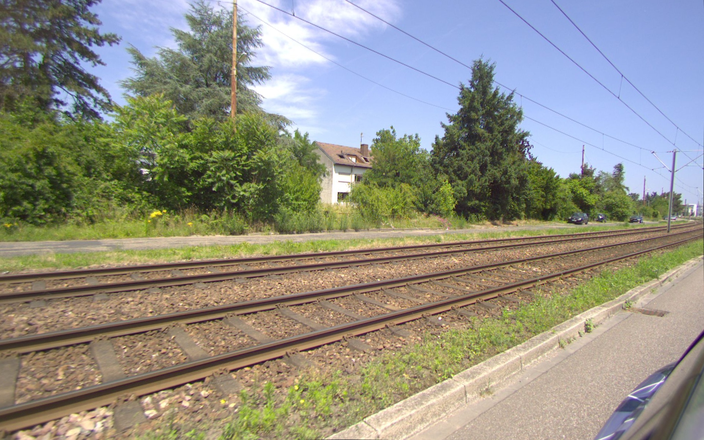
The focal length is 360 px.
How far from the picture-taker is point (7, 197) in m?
12.2

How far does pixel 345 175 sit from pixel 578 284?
46.7m

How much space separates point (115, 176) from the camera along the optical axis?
16917 mm

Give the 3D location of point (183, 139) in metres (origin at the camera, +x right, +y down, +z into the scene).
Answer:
(-7.57, -3.40, 16.85)

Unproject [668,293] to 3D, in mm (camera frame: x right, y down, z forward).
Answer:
(6298, 1472, 7134)

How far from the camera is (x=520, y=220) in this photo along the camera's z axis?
37.6 metres

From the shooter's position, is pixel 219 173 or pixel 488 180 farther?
pixel 488 180

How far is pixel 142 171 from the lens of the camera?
17733 mm

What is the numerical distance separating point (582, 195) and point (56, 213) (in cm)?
6119

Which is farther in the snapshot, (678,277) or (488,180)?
(488,180)

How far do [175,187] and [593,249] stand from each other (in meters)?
17.4

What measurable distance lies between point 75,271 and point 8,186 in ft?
27.7

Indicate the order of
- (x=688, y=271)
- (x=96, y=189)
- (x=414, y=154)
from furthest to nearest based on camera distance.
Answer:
(x=414, y=154) → (x=96, y=189) → (x=688, y=271)

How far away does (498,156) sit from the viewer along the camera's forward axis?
3469 cm

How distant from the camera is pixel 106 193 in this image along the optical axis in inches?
593

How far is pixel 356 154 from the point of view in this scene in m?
57.9

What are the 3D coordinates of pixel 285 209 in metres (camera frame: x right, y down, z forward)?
(-3.02, -0.27, 17.59)

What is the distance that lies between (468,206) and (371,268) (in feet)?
90.2

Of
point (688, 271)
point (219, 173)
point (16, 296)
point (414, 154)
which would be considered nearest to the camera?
point (16, 296)

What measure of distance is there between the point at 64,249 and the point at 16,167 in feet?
17.3

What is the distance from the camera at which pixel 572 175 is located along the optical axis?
2276 inches

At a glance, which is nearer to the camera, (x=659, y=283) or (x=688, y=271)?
(x=659, y=283)

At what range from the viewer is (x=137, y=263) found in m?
7.80
